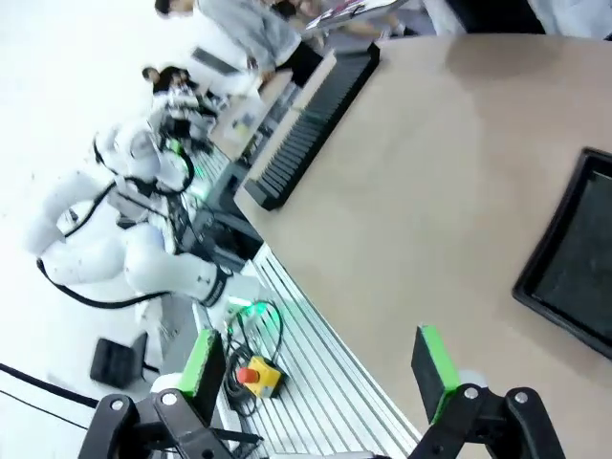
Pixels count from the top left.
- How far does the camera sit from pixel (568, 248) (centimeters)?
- About 28.3 centimeters
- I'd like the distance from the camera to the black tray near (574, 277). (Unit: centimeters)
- About 26.6 centimeters
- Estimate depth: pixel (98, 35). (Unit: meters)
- About 3.447 meters
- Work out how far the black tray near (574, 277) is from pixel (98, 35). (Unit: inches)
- About 204.8 inches
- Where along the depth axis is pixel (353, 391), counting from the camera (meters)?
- About 0.610 meters
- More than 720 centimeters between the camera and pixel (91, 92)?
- No
